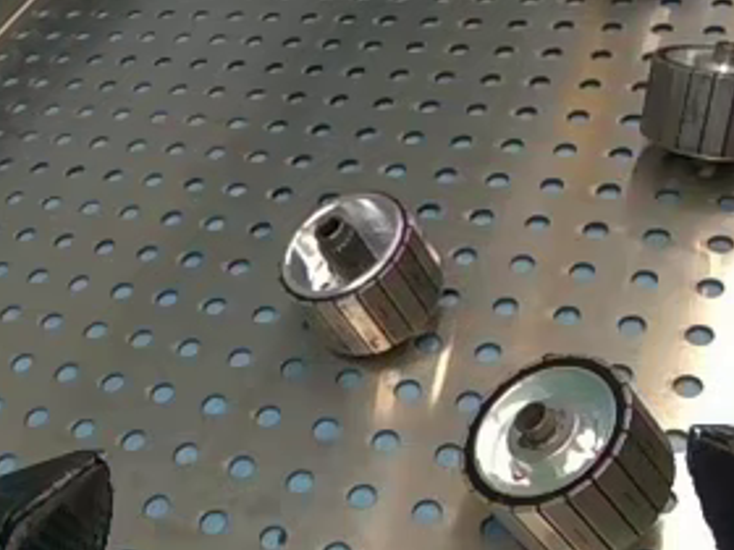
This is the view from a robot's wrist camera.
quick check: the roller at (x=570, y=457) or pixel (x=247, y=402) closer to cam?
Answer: The roller at (x=570, y=457).
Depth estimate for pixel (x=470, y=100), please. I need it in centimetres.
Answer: 34.1 centimeters.
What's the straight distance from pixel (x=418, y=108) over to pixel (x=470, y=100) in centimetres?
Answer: 1.7 centimeters.
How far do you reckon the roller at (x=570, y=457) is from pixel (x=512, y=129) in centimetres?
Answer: 14.4 centimeters.
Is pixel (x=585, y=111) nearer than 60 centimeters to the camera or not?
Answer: Yes.
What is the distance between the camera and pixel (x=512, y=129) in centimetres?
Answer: 32.6 centimeters.
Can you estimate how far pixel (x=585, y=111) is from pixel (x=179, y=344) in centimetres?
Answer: 14.3 centimeters.
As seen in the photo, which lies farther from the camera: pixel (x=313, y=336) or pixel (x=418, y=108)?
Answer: Pixel (x=418, y=108).
